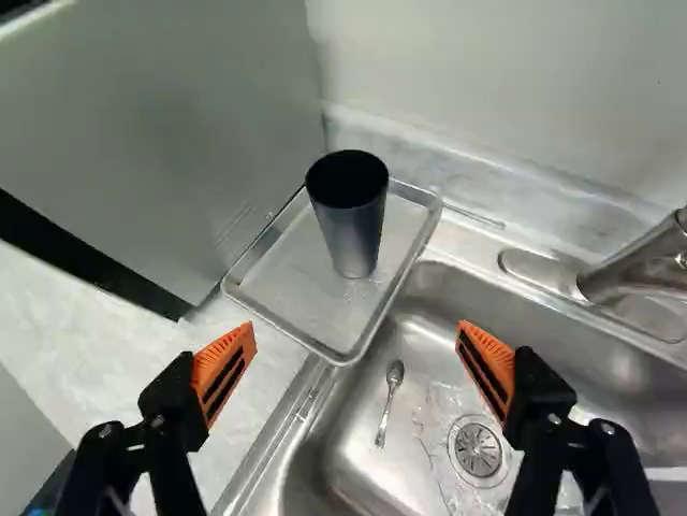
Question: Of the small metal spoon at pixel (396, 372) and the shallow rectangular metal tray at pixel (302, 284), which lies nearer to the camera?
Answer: the shallow rectangular metal tray

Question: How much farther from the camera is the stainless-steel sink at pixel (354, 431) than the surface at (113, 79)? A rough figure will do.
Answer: approximately 31 centimetres

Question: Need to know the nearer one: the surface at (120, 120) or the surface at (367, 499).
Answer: the surface at (120, 120)

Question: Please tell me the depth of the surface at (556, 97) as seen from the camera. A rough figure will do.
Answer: approximately 30 centimetres

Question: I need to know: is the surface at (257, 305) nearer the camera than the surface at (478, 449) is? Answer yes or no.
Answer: yes

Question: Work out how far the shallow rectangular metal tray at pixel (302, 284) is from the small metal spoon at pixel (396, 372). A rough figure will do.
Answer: approximately 28 centimetres

